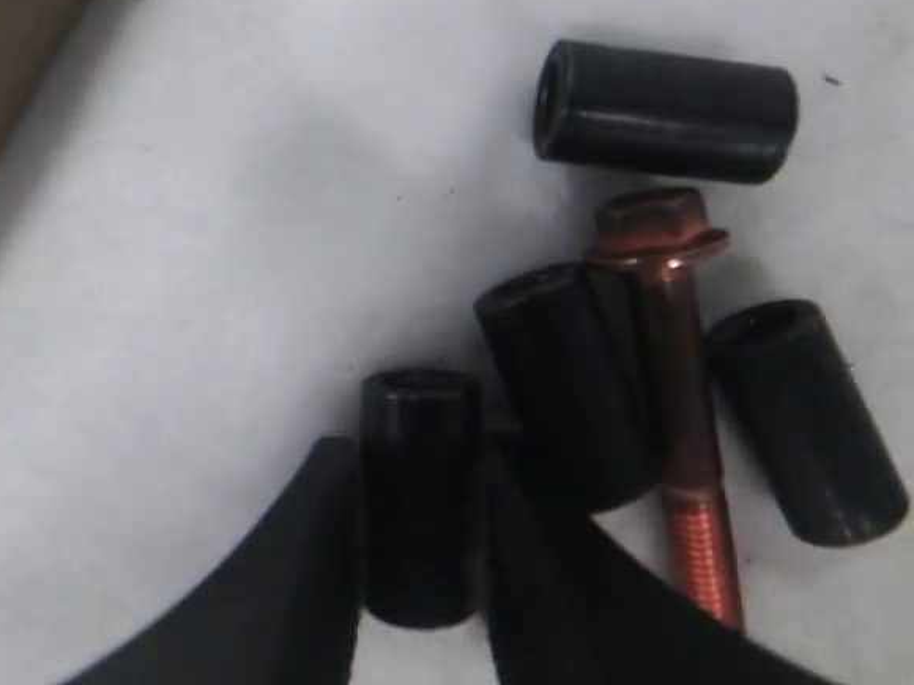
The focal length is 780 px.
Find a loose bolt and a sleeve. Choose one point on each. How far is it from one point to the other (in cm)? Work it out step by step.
Loose bolt: pixel (679, 403), depth ≈ 11.1 cm
Sleeve: pixel (419, 465), depth ≈ 10.3 cm
Gap in the image plane ≈ 3.8 cm
Depth gap = 11.1 - 10.3 = 0.8 cm
Straight-line distance = sqrt(gap in the image plane^2 + depth gap^2) = sqrt(3.8^2 + 0.8^2) = 3.9 cm
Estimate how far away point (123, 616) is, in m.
0.12
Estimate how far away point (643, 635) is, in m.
0.07
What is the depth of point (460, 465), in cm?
10.5
